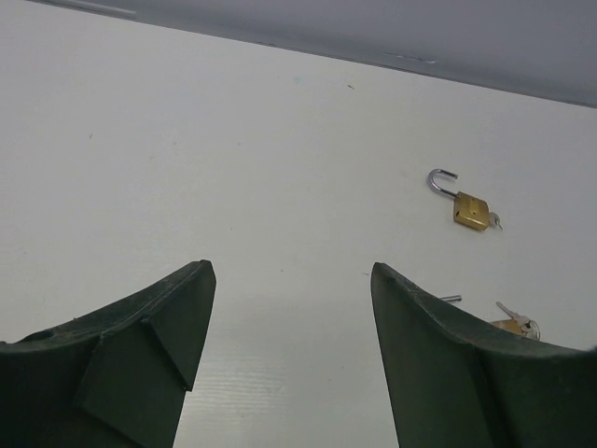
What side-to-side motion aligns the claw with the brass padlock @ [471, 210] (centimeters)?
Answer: right by 21.4 cm
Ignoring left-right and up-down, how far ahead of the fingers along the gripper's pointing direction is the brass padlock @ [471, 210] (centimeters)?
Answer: approximately 22.6 cm
